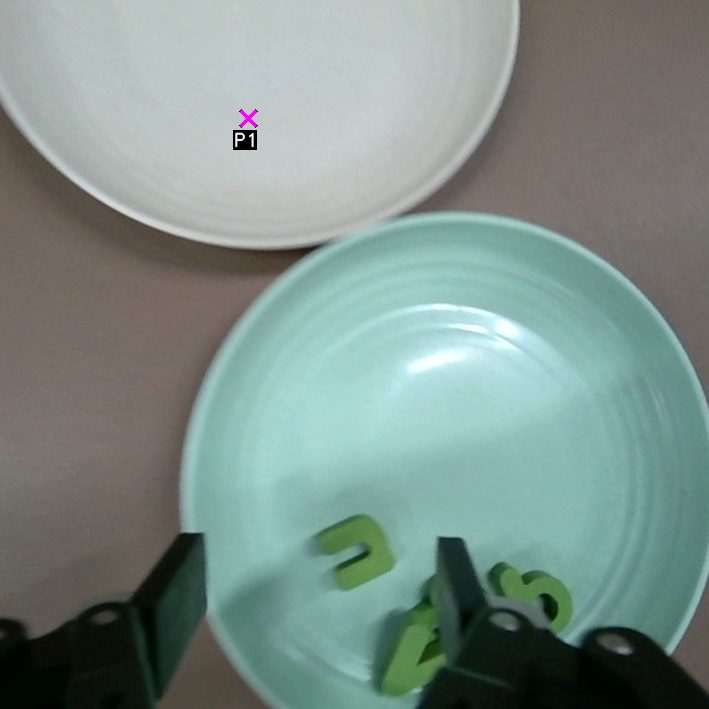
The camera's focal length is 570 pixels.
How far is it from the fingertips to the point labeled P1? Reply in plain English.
I'd put it at 166 mm.

